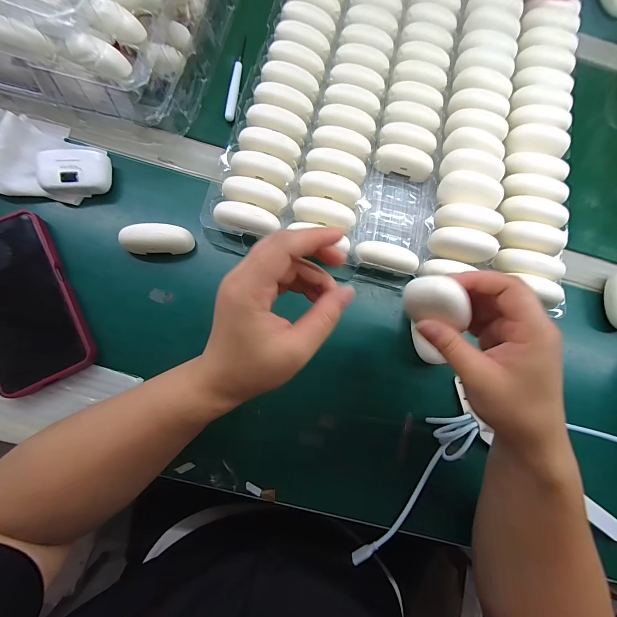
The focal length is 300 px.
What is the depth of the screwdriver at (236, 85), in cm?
36.3
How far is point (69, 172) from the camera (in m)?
0.288
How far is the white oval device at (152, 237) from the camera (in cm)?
30.3
